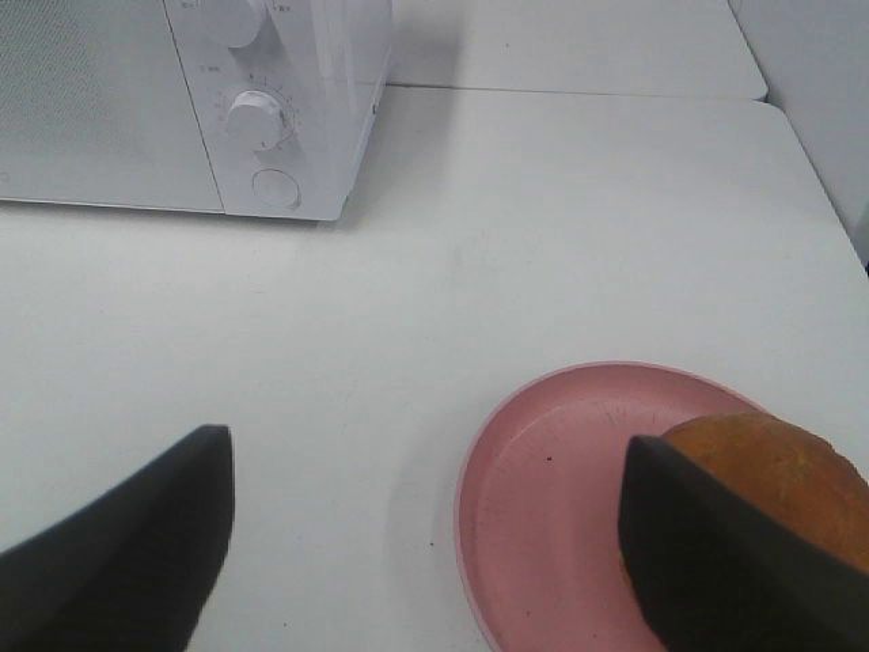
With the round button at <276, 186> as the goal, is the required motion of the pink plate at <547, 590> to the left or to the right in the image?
left
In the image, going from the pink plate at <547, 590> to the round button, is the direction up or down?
up
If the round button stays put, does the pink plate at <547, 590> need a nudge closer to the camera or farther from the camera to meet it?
farther
